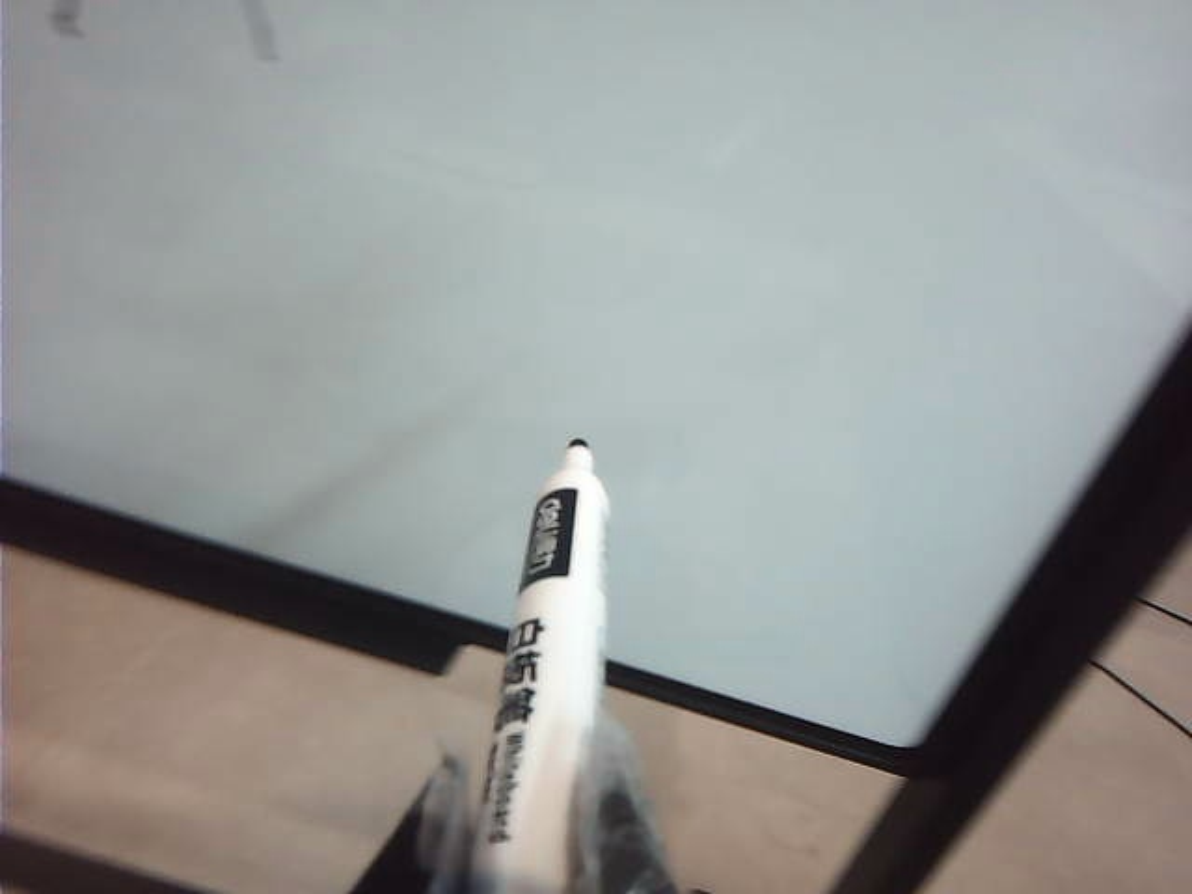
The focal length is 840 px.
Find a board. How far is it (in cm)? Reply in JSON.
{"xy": [652, 280], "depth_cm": 29.7}
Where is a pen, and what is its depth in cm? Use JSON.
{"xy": [544, 652], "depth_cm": 11.4}
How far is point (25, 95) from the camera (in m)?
0.313
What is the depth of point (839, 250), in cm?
28.1
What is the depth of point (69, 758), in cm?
103.3
